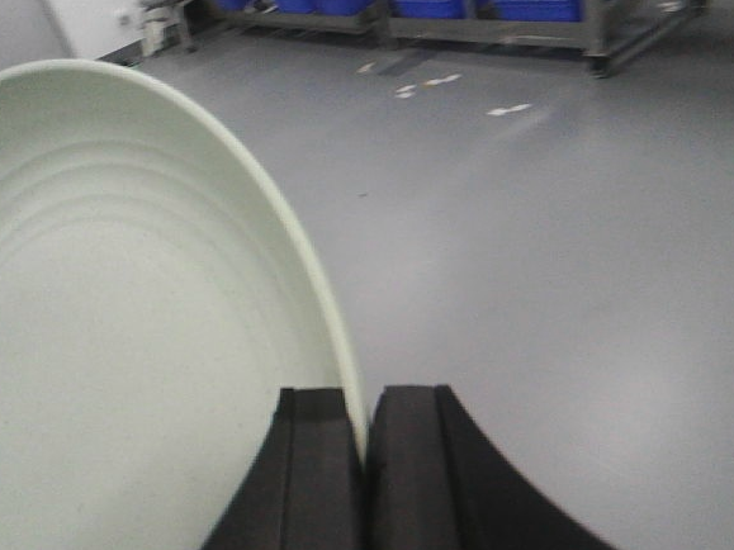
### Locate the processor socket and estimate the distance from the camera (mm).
Not in view

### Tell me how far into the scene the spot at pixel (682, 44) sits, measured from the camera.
Approx. 2325 millimeters

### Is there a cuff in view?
No

